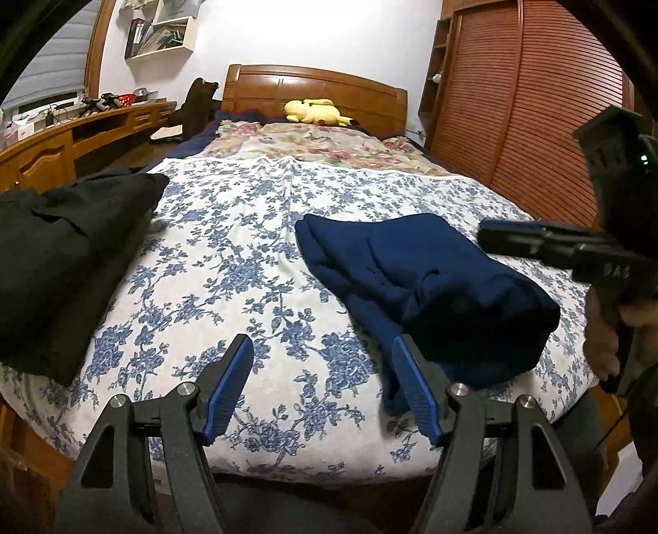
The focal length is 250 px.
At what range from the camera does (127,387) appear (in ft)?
0.471

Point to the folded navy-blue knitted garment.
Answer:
(432,284)

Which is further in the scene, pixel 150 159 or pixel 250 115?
pixel 250 115

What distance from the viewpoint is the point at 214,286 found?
260 millimetres

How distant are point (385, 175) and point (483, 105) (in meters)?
0.972

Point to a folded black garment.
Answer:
(62, 255)

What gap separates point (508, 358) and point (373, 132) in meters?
1.948

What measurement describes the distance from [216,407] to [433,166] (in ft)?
4.724

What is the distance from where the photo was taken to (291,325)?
0.223m

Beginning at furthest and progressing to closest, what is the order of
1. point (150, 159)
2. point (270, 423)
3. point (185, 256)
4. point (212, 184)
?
point (150, 159)
point (212, 184)
point (185, 256)
point (270, 423)

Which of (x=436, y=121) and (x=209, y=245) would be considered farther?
(x=436, y=121)

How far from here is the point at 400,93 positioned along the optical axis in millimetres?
1592

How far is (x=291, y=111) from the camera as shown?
4.677ft

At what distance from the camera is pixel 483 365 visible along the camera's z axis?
18.2cm

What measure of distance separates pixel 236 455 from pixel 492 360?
21.9cm

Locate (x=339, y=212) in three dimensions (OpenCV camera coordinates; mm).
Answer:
(32, -124, 487)

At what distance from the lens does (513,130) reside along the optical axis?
0.820 m

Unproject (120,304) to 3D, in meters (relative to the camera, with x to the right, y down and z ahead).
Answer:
(-0.213, 0.029, 0.205)

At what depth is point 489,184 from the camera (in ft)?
3.457
